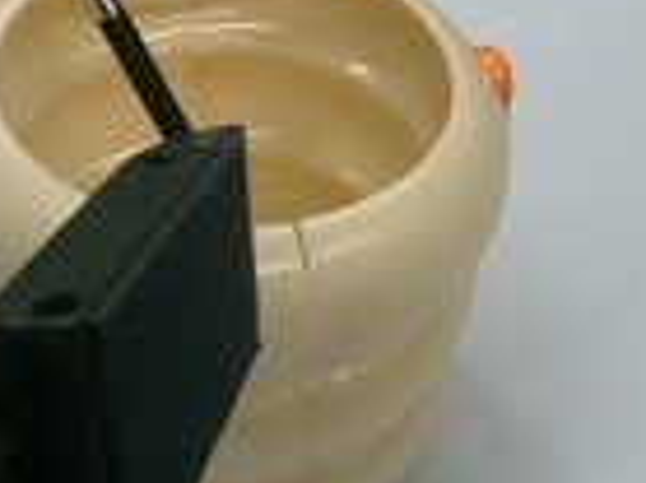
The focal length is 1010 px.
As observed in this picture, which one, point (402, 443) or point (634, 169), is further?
point (634, 169)

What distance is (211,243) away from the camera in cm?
9.0

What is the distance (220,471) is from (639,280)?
14.9 cm

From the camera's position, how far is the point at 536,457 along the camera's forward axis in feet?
0.820

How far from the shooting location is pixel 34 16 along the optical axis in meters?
0.196

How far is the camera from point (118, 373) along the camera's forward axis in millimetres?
74

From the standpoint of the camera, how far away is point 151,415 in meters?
0.079

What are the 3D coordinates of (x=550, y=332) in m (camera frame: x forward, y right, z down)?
(0.275, 0.063, 0.025)

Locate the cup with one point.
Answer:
(350, 192)

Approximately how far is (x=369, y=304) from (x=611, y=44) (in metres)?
0.236

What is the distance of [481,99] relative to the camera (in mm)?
187

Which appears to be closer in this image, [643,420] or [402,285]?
[402,285]

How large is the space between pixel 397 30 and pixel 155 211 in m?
0.137

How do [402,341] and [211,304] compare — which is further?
[402,341]

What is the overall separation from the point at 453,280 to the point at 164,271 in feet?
0.349

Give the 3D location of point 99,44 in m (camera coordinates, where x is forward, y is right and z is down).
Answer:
(0.220, -0.046, -0.042)

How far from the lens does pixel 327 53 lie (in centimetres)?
23.1

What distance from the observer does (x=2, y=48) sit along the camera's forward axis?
186mm
